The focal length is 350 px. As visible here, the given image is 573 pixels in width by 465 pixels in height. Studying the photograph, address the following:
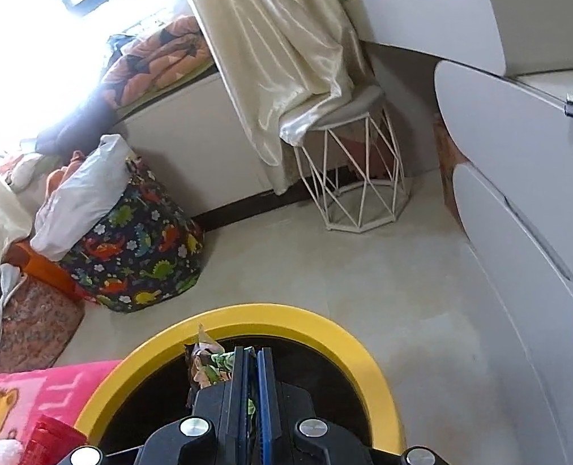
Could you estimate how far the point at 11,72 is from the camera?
1704 mm

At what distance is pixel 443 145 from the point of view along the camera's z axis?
957 mm

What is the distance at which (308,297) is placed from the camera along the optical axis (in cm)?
105.0

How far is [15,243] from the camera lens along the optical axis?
134.1cm

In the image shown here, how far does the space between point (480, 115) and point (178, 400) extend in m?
0.527

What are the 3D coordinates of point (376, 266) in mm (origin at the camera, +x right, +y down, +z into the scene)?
(281, 100, 1052)

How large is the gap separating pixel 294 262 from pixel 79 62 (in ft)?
6.227

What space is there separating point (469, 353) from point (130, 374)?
724 millimetres

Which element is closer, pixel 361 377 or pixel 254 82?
pixel 361 377

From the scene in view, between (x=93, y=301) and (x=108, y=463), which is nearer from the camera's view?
(x=108, y=463)

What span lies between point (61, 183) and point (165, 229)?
0.428 metres

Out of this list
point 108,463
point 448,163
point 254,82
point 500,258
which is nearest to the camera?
point 108,463

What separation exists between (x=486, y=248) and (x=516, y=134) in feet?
0.961

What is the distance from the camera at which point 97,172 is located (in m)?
1.032

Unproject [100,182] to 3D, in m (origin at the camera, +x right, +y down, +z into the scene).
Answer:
(-0.609, -0.181, 1.028)

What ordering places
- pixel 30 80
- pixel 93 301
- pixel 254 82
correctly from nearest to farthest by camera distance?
pixel 254 82
pixel 93 301
pixel 30 80

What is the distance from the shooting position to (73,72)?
1789 millimetres

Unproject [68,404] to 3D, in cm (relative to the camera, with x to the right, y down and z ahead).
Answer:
(-24.4, 19.0, 29.9)

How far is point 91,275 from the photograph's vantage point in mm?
1138

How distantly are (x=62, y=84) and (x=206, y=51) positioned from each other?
139.1 centimetres

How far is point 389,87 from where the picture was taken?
3.820ft

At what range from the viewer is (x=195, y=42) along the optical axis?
1.152 metres

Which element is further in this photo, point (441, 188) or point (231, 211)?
point (231, 211)
